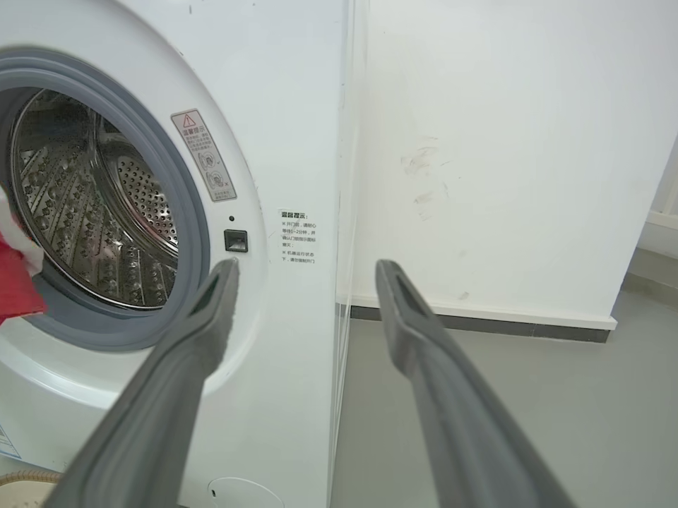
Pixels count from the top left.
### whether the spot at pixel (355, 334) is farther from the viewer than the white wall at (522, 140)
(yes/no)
yes

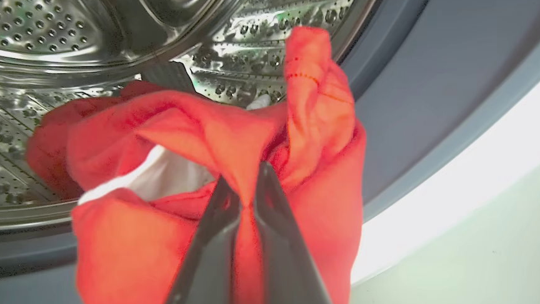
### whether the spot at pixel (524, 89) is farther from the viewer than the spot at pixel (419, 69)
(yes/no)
no

